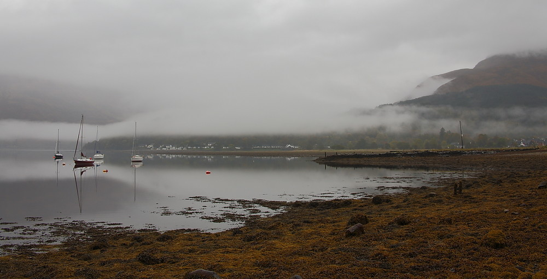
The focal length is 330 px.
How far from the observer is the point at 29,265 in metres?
10.7

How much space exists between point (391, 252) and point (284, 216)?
32.9 feet

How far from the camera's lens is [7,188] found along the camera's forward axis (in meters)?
35.7

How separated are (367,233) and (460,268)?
4.33m

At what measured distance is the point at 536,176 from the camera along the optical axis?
29438 mm

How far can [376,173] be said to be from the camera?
5269 centimetres

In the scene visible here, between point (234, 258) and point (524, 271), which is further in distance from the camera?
point (234, 258)

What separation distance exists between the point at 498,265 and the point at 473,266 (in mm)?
523

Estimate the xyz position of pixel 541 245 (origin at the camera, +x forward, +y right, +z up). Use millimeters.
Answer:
(8812, 7199, -2847)

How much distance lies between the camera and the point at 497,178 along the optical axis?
31109mm

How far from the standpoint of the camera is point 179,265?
9867 millimetres

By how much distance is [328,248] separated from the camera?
1070 cm

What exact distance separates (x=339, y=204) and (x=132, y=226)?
41.1 feet

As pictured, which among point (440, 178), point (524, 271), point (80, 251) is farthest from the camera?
point (440, 178)

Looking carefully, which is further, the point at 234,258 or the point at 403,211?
the point at 403,211

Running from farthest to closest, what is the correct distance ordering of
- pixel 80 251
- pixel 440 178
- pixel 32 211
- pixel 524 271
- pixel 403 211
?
pixel 440 178
pixel 32 211
pixel 403 211
pixel 80 251
pixel 524 271

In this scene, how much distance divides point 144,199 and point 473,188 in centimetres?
2661

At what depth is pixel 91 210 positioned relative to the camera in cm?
2331

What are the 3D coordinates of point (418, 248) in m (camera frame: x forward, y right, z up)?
(9.87, 4.36, -3.27)

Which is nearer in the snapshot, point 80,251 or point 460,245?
point 460,245

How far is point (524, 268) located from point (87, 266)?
470 inches

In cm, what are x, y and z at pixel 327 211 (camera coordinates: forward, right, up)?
(1984, 329, -436)

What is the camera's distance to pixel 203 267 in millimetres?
9461
